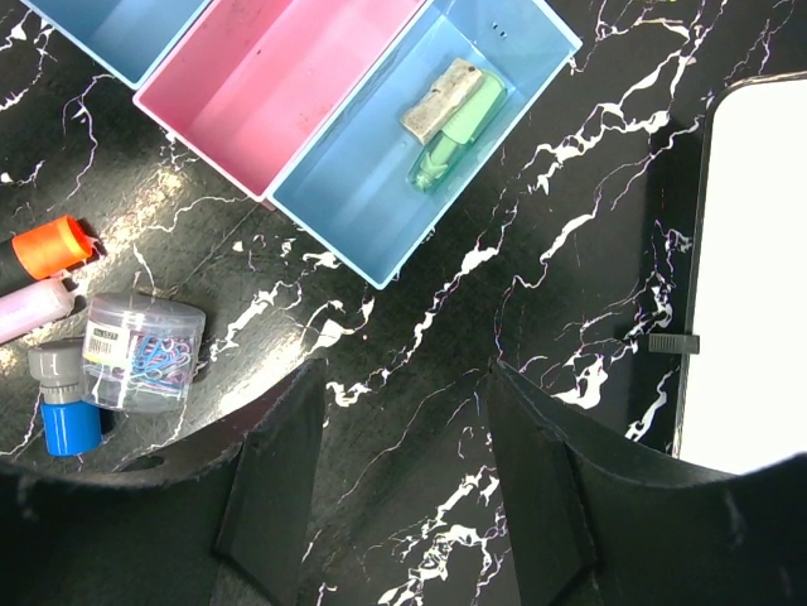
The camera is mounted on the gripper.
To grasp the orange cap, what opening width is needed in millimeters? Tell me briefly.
The real width of the orange cap is roughly 26 millimeters.
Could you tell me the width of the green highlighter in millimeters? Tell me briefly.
In reality, the green highlighter is 20 millimeters wide.
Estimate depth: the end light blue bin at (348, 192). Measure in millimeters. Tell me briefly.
The range from the camera to the end light blue bin at (348, 192) is 314 millimeters.
